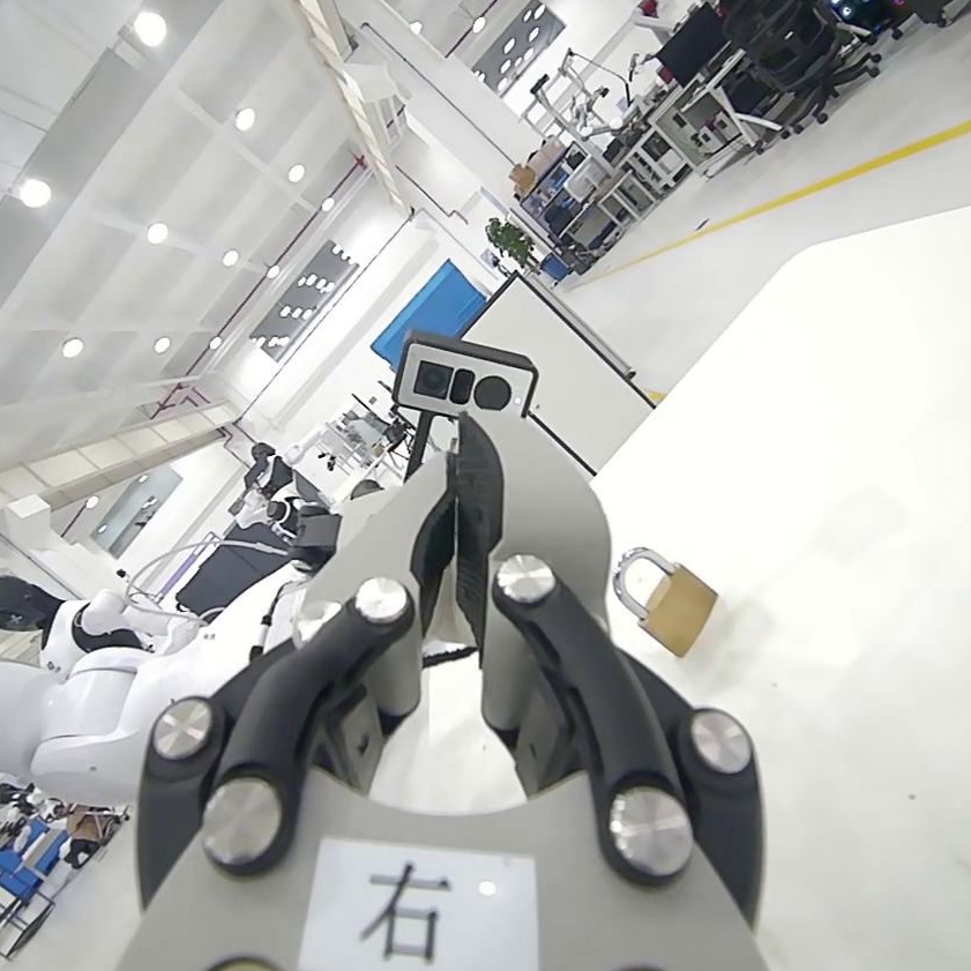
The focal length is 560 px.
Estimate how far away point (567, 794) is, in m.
0.061
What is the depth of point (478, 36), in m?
5.768
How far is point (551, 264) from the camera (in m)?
5.580
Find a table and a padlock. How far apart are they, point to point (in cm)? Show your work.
Table: at (903, 376), depth ≈ 31.1 cm
Padlock: at (677, 607), depth ≈ 31.5 cm
Gap in the image plane ≈ 18.6 cm
Depth gap = 31.5 − 31.1 = 0.4 cm
Distance = √(gap in the image plane² + depth gap²) = √(18.6² + 0.4²) = 18.6 cm
